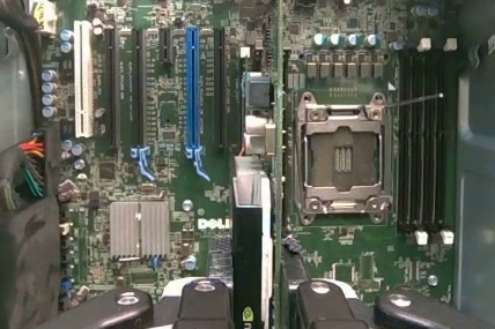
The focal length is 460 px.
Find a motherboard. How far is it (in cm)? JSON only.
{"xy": [160, 75], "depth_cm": 34.9}
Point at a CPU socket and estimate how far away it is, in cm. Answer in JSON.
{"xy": [342, 140], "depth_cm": 35.3}
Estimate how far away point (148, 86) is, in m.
0.349
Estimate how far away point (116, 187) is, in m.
0.350
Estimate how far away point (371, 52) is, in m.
0.352
